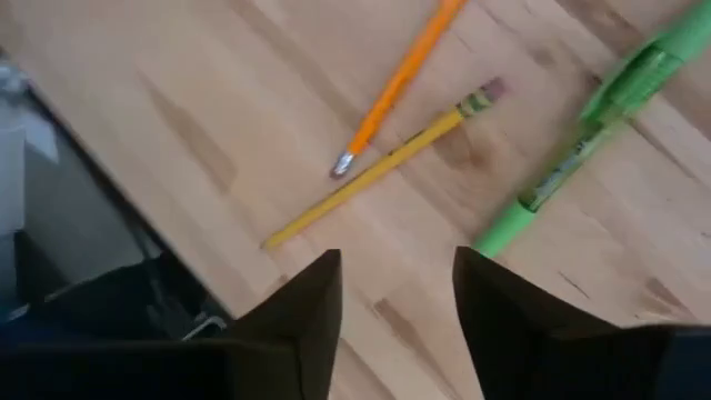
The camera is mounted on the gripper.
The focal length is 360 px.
Input: Starting at the green pen located at x=628, y=88 in the picture, which horizontal direction leads away from the orange pencil located at x=418, y=57, right or left?
Output: right
Input: If the image were flipped vertically, which would be further left, the yellow pencil located at x=478, y=101 or the green pen located at x=628, y=88?
Output: the yellow pencil
